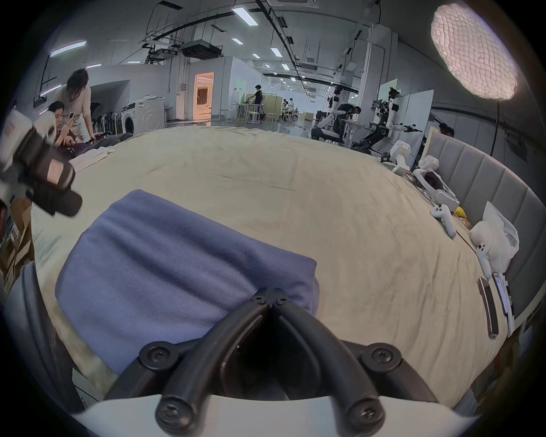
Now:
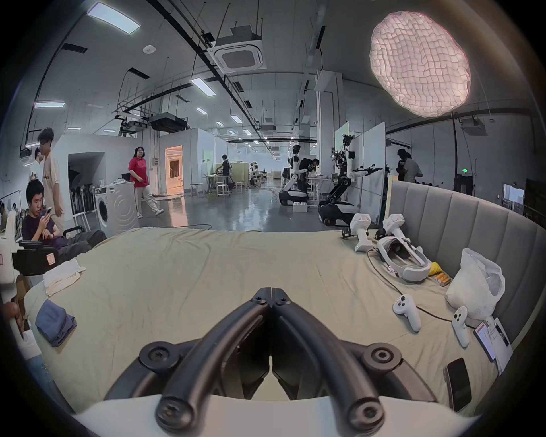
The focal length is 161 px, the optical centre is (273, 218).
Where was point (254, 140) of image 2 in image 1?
[291, 77]
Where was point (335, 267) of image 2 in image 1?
[378, 171]
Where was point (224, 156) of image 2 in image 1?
[258, 86]
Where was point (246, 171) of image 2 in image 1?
[278, 105]
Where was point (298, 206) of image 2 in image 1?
[329, 144]
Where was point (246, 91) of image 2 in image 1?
[291, 27]
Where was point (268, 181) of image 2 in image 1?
[299, 120]
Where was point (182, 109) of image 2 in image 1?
[217, 39]
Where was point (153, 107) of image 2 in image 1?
[185, 35]
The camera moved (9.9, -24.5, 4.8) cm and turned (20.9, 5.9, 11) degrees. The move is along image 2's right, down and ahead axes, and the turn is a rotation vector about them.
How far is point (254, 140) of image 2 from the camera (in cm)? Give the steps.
Same point in image 1: (291, 77)
Lens distortion: too large to triangulate
Depth by eye ≈ 665.9 cm
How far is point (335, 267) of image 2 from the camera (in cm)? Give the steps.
Same point in image 1: (378, 171)
Lens distortion: too large to triangulate
Depth by eye ≈ 60.3 cm
